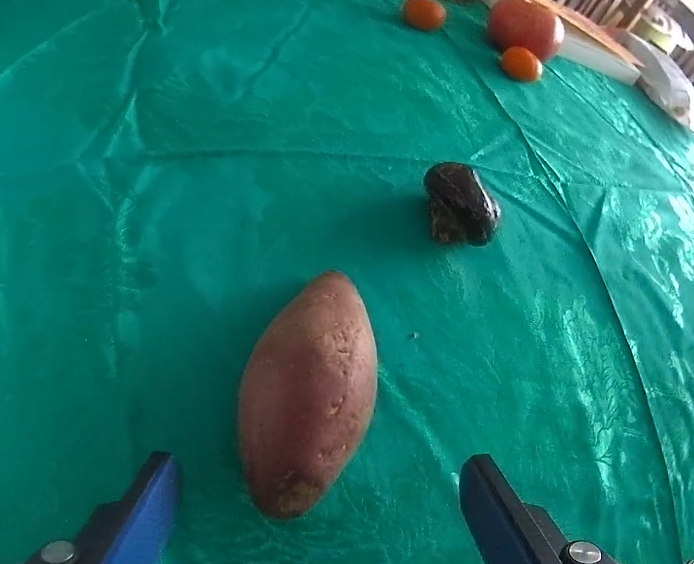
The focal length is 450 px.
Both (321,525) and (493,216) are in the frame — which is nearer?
(321,525)

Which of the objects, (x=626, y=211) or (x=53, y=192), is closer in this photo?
(x=53, y=192)

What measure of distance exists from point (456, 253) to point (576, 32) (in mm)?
387

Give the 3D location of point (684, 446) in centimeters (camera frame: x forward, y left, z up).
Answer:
(19.4, -19.5, -8.4)

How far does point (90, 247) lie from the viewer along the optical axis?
152 mm

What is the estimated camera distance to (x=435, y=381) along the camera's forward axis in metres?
0.167

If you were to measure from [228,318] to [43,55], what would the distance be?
0.685 ft

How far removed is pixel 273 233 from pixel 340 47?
0.165 metres

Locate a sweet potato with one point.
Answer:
[307, 394]

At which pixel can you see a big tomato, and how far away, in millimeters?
(525, 24), 319 millimeters

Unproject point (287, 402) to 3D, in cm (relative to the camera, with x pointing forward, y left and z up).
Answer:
(11.1, 1.5, -3.0)

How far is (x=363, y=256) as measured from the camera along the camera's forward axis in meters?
0.186

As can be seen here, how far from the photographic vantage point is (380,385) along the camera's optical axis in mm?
159

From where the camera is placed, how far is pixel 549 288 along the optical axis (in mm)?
212

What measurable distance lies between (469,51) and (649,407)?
0.943 feet

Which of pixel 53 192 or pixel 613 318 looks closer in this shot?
pixel 53 192

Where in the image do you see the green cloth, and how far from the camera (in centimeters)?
(66, 293), 14.1 centimeters

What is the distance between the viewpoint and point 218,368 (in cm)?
14.5

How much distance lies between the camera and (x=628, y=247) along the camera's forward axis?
260mm

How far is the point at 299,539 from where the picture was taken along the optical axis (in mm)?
124
